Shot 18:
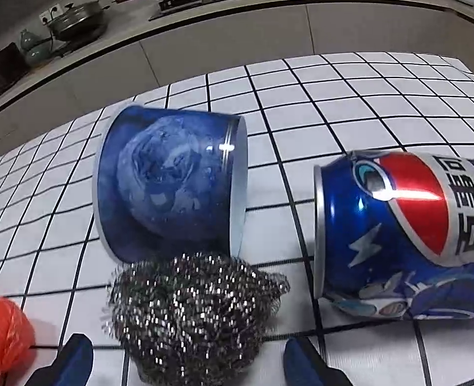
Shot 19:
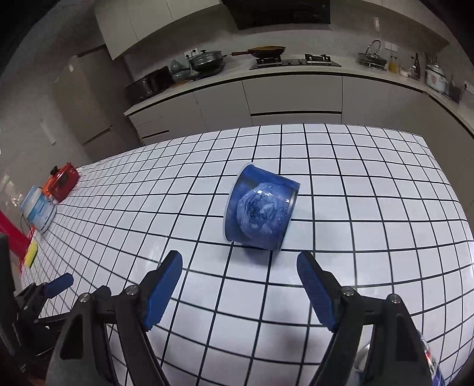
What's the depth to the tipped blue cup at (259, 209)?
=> 14.2 centimetres
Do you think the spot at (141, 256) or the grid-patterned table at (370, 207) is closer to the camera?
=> The grid-patterned table at (370, 207)
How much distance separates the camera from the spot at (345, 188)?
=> 21.2 centimetres
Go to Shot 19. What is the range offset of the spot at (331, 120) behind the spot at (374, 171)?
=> 103.6 centimetres
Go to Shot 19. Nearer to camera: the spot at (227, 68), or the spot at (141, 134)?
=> The spot at (227, 68)
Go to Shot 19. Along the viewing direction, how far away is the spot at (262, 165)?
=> 27.8 centimetres
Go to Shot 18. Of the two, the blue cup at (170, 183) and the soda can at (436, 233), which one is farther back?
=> The blue cup
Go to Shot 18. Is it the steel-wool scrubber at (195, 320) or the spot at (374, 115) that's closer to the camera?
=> The steel-wool scrubber at (195, 320)
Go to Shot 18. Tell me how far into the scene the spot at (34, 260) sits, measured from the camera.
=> 18.4 centimetres
